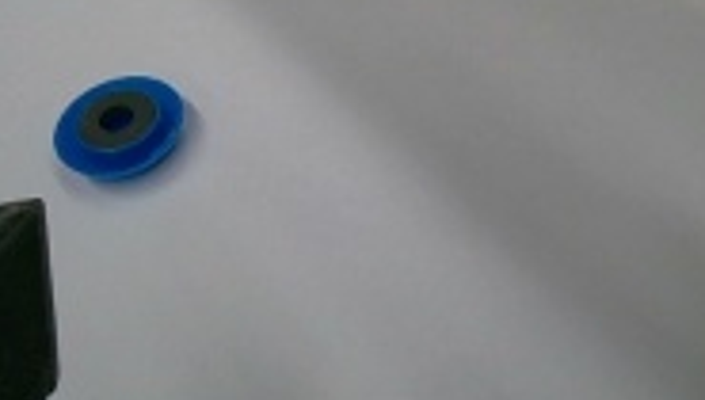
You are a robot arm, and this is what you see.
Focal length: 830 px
How far is point (379, 165) from me, looking through this camera? Measure in mm. Roughly is fine.
Roughly 179 millimetres
How far is point (150, 215) from me, looking through this camera? Measure in mm. Roughly is fine.
Roughly 178 millimetres
How far is point (97, 43) from me, looking through this camera? Measure in mm. Roughly is fine.
Roughly 212 millimetres
